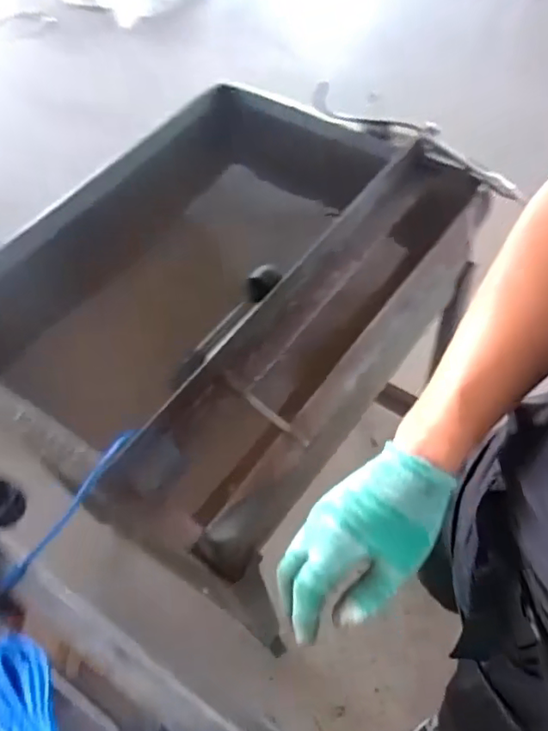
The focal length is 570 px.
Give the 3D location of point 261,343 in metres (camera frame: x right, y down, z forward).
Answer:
(-0.012, -0.024, 0.758)

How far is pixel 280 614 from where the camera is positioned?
1206mm

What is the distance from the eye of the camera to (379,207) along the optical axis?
0.880 m

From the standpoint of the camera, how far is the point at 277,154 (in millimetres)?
1126

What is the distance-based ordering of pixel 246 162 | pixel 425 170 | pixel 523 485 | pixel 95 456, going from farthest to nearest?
pixel 246 162
pixel 425 170
pixel 95 456
pixel 523 485

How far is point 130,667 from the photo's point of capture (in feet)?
1.796

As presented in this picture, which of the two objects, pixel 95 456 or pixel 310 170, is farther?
pixel 310 170

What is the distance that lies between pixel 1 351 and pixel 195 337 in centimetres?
36.4

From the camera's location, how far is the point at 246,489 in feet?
2.078

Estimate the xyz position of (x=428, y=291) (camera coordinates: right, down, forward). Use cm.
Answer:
(22.7, -10.2, 82.0)

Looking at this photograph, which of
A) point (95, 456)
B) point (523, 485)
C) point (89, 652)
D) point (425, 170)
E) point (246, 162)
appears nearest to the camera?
point (523, 485)

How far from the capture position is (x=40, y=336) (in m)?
1.092

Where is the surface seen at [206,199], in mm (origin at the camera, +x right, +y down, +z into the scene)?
(-122, -309, 1159)

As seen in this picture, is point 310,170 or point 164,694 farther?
point 310,170

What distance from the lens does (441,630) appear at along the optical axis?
1.249 m

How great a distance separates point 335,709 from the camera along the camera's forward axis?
1143 mm

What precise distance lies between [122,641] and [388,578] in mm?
326

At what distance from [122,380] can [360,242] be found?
586 mm

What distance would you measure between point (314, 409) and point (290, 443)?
0.184 ft

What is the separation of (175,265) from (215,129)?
0.255m

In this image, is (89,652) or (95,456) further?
(95,456)

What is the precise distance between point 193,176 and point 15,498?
69.9 centimetres

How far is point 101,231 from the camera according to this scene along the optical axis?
1.070 meters
